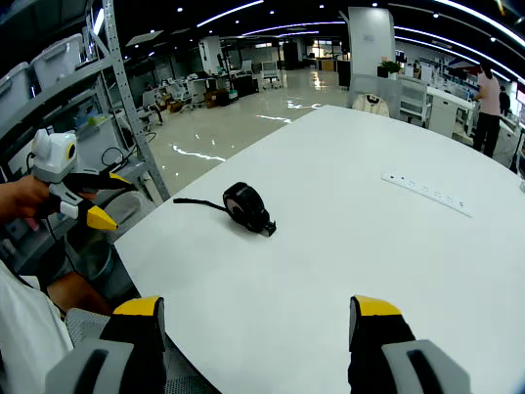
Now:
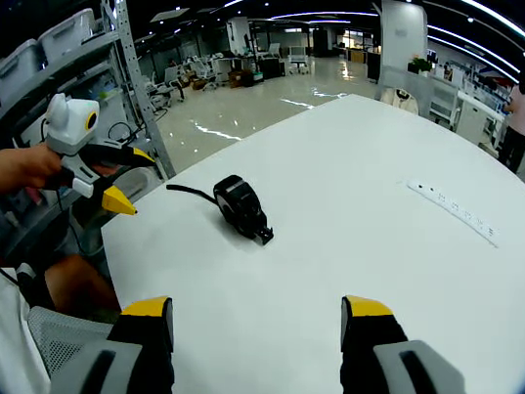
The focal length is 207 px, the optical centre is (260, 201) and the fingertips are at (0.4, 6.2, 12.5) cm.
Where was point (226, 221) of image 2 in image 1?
[234, 222]
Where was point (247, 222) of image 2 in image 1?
[255, 219]
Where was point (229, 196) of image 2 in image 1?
[239, 198]
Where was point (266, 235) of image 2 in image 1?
[270, 228]
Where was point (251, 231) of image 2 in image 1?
[259, 225]
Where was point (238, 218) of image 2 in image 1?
[247, 216]
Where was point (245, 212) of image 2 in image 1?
[253, 210]
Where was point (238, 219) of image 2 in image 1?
[247, 217]
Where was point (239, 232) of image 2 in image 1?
[247, 228]
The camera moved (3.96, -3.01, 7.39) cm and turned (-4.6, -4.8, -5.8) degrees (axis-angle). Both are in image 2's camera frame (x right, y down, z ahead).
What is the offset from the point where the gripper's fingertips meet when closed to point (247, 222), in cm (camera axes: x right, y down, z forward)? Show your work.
In image 1: (255, 219)
Lens distortion: small
Corrected for the turn = (255, 219) rotated by (4.6, 4.8, 5.8) degrees = (271, 203)
Disparity in x = 271 − 247 = 24 px
Pixels from centre = 271 − 260 = 11 px
Depth = (focal length × move right − pixels from centre × move ahead) ÷ disparity = (207 × 3.96 − 11 × 7.39) ÷ 24 = (819.72 − 81.29) ÷ 24 = 738.43 ÷ 24 = 30.8 cm
Right of the camera = (x − centre x) × depth ÷ focal length = (247 − 260) × 30.8 ÷ 207 = -1.9 cm
Down from the camera = (y − centre y) × depth ÷ focal length = (222 − 201) × 30.8 ÷ 207 = 3.1 cm
From the fingertips = (right, down, depth) − fingertips = (-1.9, 3.1, 30.8) − (0.4, 6.2, 12.5) = (-2.3, -3.1, 18.3) cm
Would closing now pinch that exact spot? no
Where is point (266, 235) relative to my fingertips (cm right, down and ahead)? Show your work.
In image 1: (270, 228)
Lens distortion: small
Corrected for the turn = (270, 228) rotated by (4.6, 4.8, 5.8) degrees = (285, 213)
Disparity in y = 213 − 235 = -22 px
Pixels from centre = 213 − 201 = 12 px
Depth = (focal length × move down − pixels from centre × move ahead) ÷ disparity = (207 × (-3.01) − 12 × 7.39) ÷ (-22) = (-623.07 − 88.68) ÷ (-22) = -711.75 ÷ (-22) = 32.4 cm
Right of the camera = (x − centre x) × depth ÷ focal length = (266 − 260) × 32.4 ÷ 207 = 0.9 cm
Down from the camera = (y − centre y) × depth ÷ focal length = (235 − 201) × 32.4 ÷ 207 = 5.3 cm
From the fingertips = (right, down, depth) − fingertips = (0.9, 5.3, 32.4) − (0.4, 6.2, 12.5) = (0.5, -0.9, 19.9) cm
Would closing now pinch that exact spot? no
